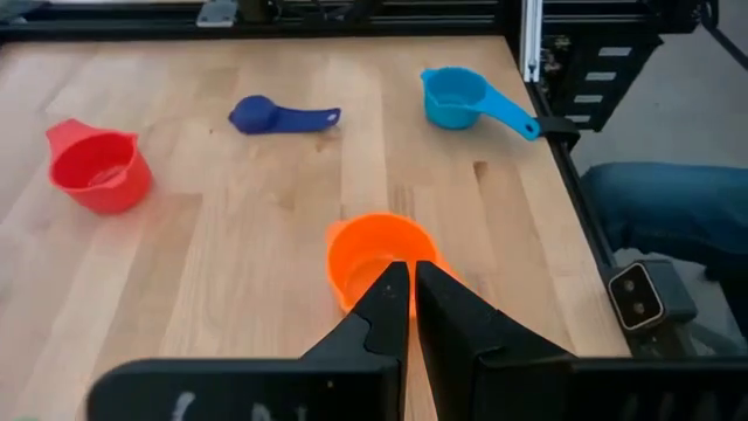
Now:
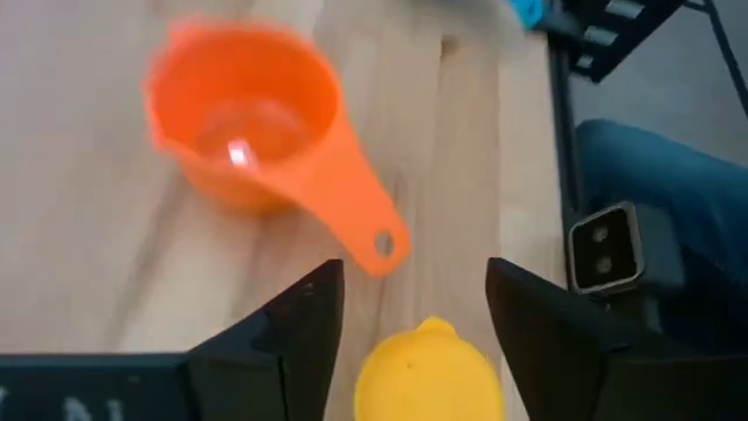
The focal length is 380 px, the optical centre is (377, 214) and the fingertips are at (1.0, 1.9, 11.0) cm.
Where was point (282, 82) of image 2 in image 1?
[391, 239]
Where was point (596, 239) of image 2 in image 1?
[628, 289]
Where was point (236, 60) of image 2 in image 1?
[364, 234]
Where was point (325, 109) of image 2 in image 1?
[423, 250]
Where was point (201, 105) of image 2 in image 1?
[348, 262]
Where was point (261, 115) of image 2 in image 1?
[380, 258]
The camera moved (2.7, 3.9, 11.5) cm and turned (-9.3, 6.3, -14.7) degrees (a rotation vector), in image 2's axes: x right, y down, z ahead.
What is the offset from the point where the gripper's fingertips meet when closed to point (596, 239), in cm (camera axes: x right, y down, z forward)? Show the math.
In image 1: (628, 289)
Lens distortion: small
With the camera's turn undone = (628, 289) rotated by (9.3, -6.3, 14.7) degrees = (549, 275)
Disparity in x = 549 - 596 = -47 px
Pixels from centre = 549 - 377 = 172 px
Depth = (focal length × move right - pixels from centre × move ahead) / disparity = (380 × 2.7 - 172 × 11.5) / (-47) = (1026 - 1978) / (-47) = -952 / (-47) = 20.3 cm
Right of the camera ≈ 11.9 cm
Down from the camera ≈ 1.3 cm
Offset = (right, down, depth) - fingertips = (11.9, 1.3, 20.3) - (1.0, 1.9, 11.0) = (10.9, -0.6, 9.3) cm
Is that point where the fingertips would close? no
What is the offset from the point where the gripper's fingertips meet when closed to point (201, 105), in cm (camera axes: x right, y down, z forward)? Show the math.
In image 1: (348, 262)
Lens distortion: small
With the camera's turn undone = (348, 262) rotated by (9.3, -6.3, 14.7) degrees = (303, 187)
Disparity in x = 303 - 201 = 102 px
Pixels from centre = 303 - 377 = -74 px
Depth = (focal length × move right - pixels from centre × move ahead) / disparity = (380 × 2.7 - (-74) × 11.5) / 102 = (1026 - (-851)) / 102 = 1877 / 102 = 18.4 cm
Right of the camera = (x - centre x) × depth / focal length = (201 - 377) × 18.4 / 380 = -8.5 cm
Down from the camera = (y - centre y) × depth / focal length = (105 - 214) × 18.4 / 380 = -5.3 cm
Offset = (right, down, depth) - fingertips = (-8.5, -5.3, 18.4) - (1.0, 1.9, 11.0) = (-9.5, -7.2, 7.4) cm
Is that point where the fingertips would close? no
